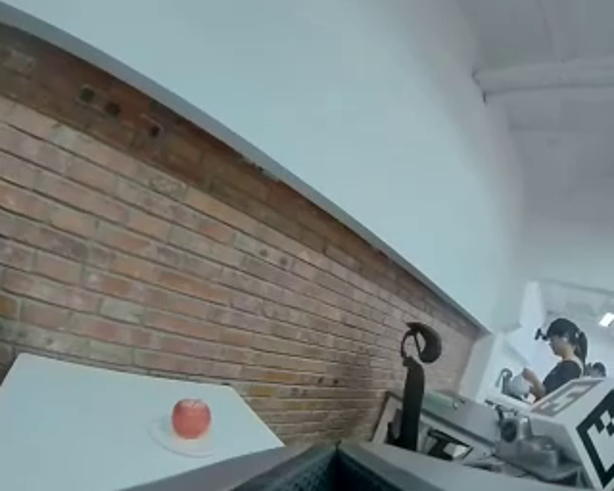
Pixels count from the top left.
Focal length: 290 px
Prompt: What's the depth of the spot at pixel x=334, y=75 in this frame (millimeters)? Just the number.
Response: 925

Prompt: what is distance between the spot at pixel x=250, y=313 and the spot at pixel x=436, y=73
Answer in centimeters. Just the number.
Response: 145.7

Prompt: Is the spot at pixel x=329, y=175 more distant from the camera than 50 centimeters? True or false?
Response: true

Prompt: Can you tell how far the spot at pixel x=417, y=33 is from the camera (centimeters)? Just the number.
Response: 121.5

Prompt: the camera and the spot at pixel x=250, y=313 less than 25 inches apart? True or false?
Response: false

